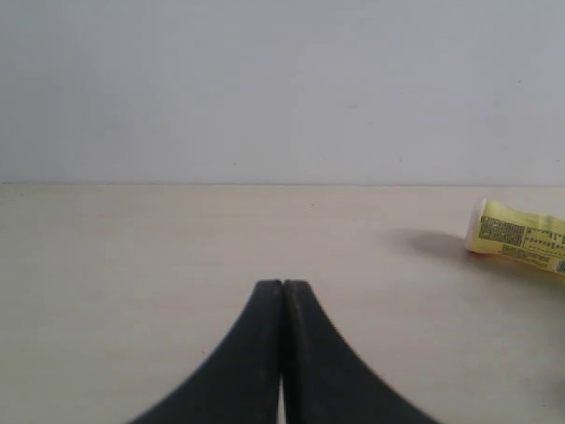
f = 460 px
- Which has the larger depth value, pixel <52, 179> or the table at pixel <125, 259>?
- Pixel <52, 179>, it's more distant.
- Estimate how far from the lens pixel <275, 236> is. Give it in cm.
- 58.0 cm from the camera.
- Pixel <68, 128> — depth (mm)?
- 662 mm.
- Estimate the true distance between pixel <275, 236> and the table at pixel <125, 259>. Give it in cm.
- Roughly 17.8 cm.
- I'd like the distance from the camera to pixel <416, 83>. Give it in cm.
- Roughly 64.8 cm from the viewpoint.
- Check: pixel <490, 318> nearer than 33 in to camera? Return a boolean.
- True
